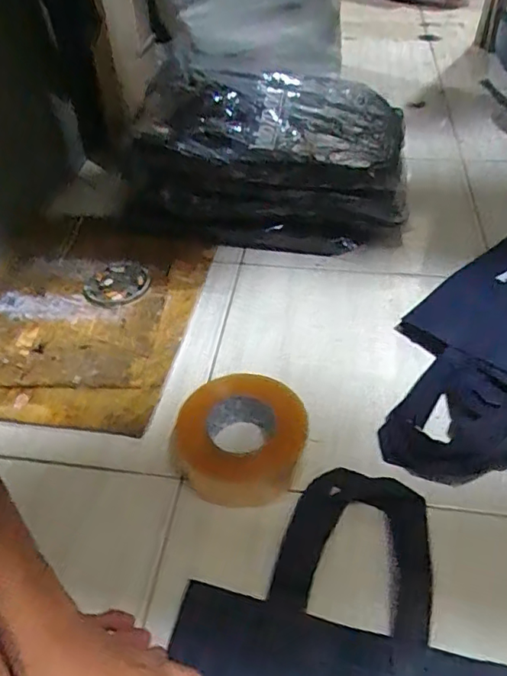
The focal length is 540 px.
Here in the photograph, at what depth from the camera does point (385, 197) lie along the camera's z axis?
0.855m

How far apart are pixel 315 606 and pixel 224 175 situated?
2.059 feet

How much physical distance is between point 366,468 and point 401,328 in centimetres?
23.8

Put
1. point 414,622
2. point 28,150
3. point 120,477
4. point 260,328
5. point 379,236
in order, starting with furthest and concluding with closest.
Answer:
1. point 28,150
2. point 379,236
3. point 260,328
4. point 120,477
5. point 414,622

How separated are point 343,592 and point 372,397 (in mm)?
246

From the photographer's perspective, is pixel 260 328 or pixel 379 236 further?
pixel 379 236

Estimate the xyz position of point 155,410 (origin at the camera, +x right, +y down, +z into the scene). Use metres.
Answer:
(-0.125, 0.093, 0.684)

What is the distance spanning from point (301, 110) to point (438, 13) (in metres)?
1.556

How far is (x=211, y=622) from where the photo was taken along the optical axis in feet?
1.585

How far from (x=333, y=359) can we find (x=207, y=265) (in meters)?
0.286

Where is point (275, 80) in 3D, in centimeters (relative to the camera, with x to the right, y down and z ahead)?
(3.9, -46.6, 97.0)

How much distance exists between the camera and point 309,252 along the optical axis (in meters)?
0.893

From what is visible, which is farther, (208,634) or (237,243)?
(237,243)

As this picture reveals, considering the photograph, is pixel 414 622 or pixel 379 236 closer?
pixel 414 622

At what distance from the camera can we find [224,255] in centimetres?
89.6

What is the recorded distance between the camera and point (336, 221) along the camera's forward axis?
34.19 inches

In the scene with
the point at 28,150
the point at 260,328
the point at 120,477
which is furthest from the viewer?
the point at 28,150

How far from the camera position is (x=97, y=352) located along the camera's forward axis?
73.6 centimetres

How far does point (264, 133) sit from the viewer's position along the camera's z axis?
2.897ft

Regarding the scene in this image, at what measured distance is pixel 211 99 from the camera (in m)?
0.853

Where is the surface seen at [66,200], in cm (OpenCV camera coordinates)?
(-42.6, -31.3, 121.9)

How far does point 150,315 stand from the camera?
0.783 meters

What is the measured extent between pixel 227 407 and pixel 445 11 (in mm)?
2058
